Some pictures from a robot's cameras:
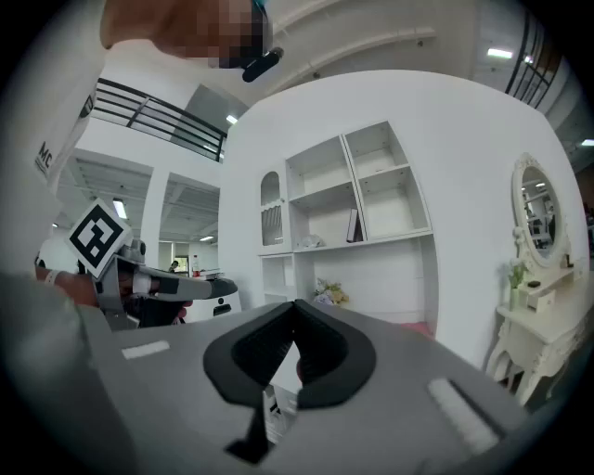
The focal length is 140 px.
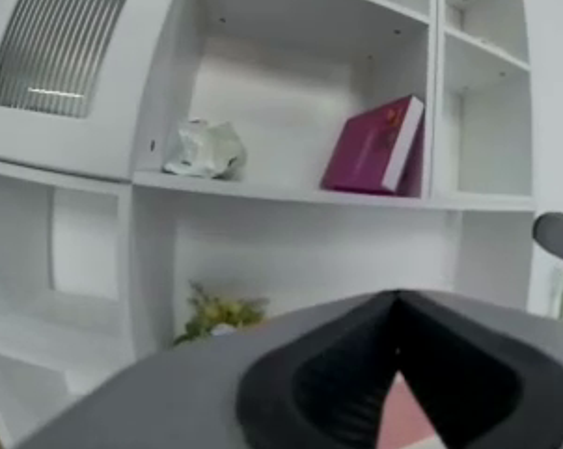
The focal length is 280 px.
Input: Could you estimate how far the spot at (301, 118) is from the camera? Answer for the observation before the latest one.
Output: Around 44.7 inches.
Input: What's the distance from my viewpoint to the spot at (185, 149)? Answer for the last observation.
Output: 16.9 inches.
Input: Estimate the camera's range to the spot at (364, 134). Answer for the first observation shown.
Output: I'd estimate 26.0 inches.
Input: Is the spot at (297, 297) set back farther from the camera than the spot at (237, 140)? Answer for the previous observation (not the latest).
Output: no
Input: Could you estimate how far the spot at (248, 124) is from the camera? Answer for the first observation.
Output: The camera is 65.8 inches from the spot at (248, 124).
